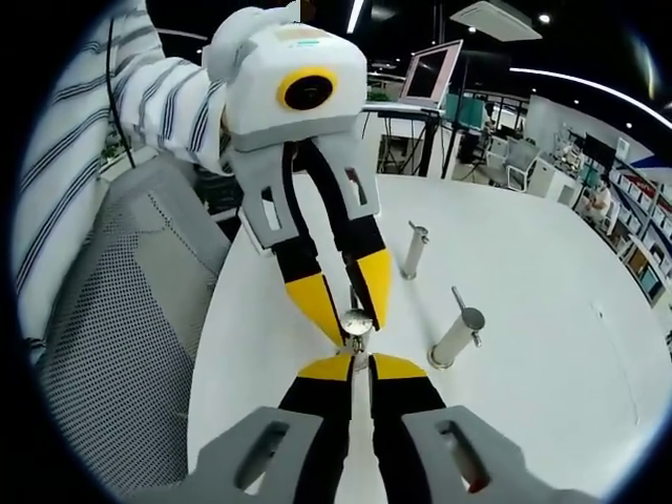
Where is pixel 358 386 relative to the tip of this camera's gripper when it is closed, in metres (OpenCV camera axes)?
(0.002, 0.040, 0.029)

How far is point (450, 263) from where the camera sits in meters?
0.276

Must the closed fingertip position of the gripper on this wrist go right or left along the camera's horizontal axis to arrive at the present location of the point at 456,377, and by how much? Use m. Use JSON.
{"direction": "right", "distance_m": 0.088}

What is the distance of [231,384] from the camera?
14.2 centimetres

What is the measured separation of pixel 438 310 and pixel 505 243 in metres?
0.228

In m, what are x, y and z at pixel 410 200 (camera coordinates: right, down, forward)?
(0.114, -0.111, 0.410)

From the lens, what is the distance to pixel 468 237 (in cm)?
32.5

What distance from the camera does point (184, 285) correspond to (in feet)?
0.641

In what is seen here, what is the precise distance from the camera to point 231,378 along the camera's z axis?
0.147m

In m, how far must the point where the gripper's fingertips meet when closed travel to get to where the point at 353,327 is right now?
0.021

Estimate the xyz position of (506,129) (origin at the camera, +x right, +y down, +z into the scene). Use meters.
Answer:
(3.855, -3.167, 3.829)

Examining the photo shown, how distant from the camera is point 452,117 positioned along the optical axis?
55.51 inches

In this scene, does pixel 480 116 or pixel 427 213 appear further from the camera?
pixel 480 116

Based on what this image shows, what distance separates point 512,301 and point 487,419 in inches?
6.21

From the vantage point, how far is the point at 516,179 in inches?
72.99

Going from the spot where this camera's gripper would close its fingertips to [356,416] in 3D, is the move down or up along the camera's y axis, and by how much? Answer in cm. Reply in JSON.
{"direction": "down", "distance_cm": 5.7}

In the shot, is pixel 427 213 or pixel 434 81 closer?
pixel 427 213

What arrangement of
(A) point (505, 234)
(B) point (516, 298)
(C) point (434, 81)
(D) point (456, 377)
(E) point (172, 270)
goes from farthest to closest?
1. (C) point (434, 81)
2. (A) point (505, 234)
3. (B) point (516, 298)
4. (E) point (172, 270)
5. (D) point (456, 377)

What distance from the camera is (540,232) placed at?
37.7 centimetres

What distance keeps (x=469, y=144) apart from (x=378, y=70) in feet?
9.512

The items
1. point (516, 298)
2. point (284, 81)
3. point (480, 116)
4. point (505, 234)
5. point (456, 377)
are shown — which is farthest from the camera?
point (480, 116)

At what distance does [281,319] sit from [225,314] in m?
0.062

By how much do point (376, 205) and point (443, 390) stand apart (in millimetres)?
156

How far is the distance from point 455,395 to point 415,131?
2.045m

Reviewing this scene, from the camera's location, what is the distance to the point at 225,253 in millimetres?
271

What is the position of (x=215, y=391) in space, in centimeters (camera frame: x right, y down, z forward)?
(-11.2, 11.1, 13.5)

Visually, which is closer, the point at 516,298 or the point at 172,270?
the point at 172,270
